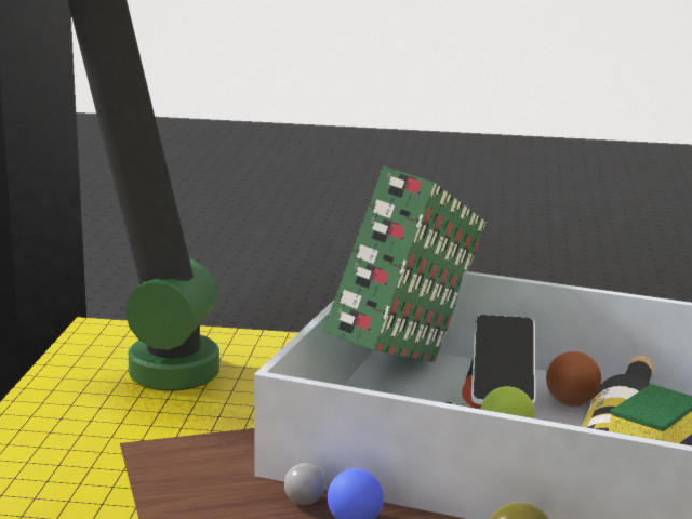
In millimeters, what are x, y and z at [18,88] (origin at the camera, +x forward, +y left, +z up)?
(2200, 567, 297)

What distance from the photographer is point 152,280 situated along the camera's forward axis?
1.54 m

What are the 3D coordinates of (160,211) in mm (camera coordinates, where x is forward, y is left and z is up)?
(1522, 222, 58)

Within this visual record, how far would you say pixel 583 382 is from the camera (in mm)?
1502

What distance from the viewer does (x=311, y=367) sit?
1.47m

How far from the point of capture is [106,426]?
1472 mm

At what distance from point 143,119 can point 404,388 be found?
18.06 inches

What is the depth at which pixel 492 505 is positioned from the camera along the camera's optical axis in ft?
4.19

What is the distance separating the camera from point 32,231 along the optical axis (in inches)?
90.91

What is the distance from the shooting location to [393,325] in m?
1.42

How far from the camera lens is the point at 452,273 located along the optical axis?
1.58 meters

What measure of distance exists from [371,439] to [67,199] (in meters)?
1.34

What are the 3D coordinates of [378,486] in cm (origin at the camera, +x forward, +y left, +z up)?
(126.2, -3.3, -22.6)

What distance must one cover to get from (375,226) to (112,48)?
0.37 m

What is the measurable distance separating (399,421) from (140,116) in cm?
49.1

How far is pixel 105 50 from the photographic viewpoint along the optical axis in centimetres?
146.2
